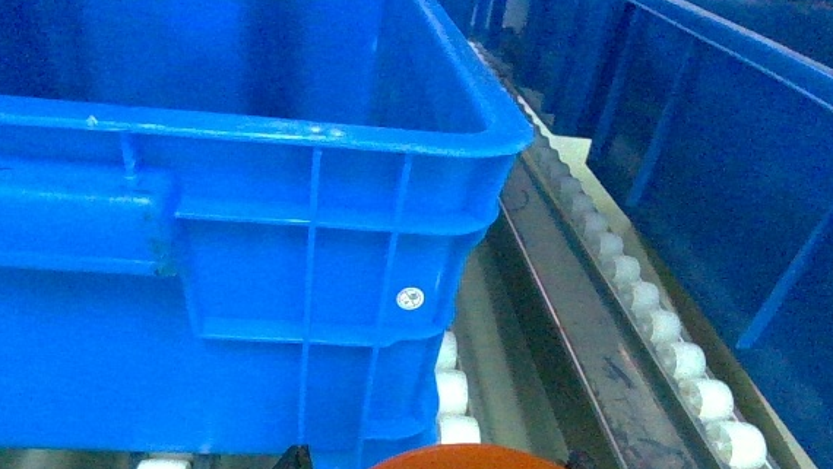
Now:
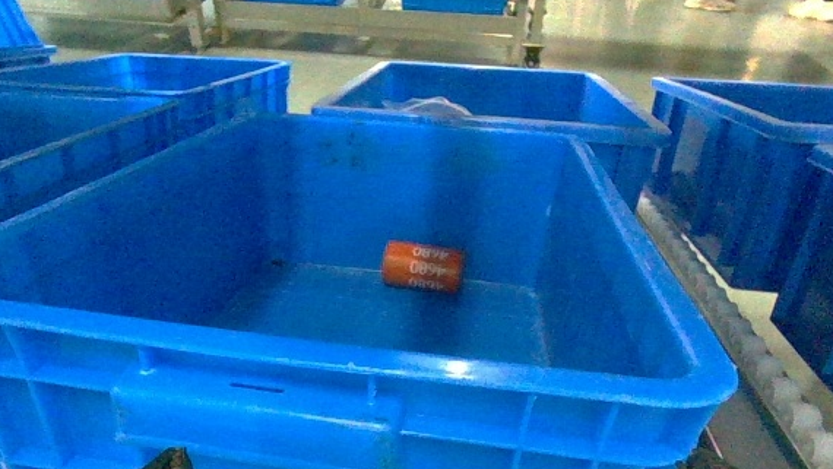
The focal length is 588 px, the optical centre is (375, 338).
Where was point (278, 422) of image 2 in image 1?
[11, 205]
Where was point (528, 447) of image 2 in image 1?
[322, 222]
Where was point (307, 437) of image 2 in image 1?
[53, 222]
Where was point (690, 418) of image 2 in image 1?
[488, 179]
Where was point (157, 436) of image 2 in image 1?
out of view
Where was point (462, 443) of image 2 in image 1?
[249, 224]
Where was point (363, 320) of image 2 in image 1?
hidden
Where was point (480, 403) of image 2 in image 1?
[262, 171]
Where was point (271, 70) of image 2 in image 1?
out of view
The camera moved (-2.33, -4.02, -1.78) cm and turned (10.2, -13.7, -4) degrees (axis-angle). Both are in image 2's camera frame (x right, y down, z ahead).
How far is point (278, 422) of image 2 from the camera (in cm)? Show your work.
Match in image 1: (11, 205)
Lens distortion: small
With the camera's turn undone = (11, 205) rotated by (-10.2, 13.7, 4) degrees = (195, 303)
Disparity in y = 303 - 422 = -119 px
Pixels from centre = 303 - 338 = -35 px
Depth = (focal length * move down - pixels from centre * move ahead) / disparity = (588 * (-4.02) - (-35) * (-1.78)) / (-119) = (-2363.76 - 62.3) / (-119) = -2426.06 / (-119) = 20.4 cm
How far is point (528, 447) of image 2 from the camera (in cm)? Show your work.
Match in image 1: (322, 222)
Lens distortion: small
With the camera's turn undone = (322, 222) rotated by (-10.2, 13.7, 4) degrees = (468, 330)
Disparity in y = 330 - 447 = -117 px
Pixels from centre = 330 - 338 = -8 px
Depth = (focal length * move down - pixels from centre * move ahead) / disparity = (588 * (-4.02) - (-8) * (-1.78)) / (-117) = (-2363.76 - 14.24) / (-117) = -2378 / (-117) = 20.3 cm
